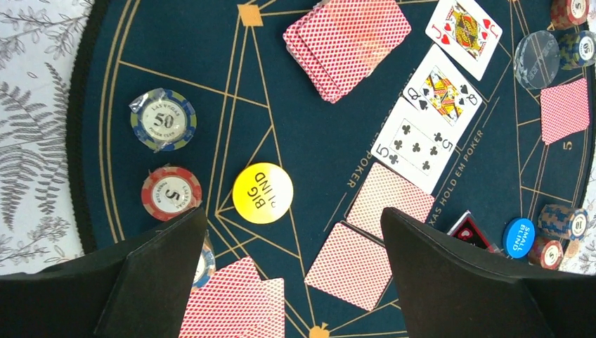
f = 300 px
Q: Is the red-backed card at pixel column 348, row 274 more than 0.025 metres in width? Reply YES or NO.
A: YES
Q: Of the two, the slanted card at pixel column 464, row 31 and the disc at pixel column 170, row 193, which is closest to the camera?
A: disc
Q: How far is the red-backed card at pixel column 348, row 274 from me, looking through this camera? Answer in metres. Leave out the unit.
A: 0.290
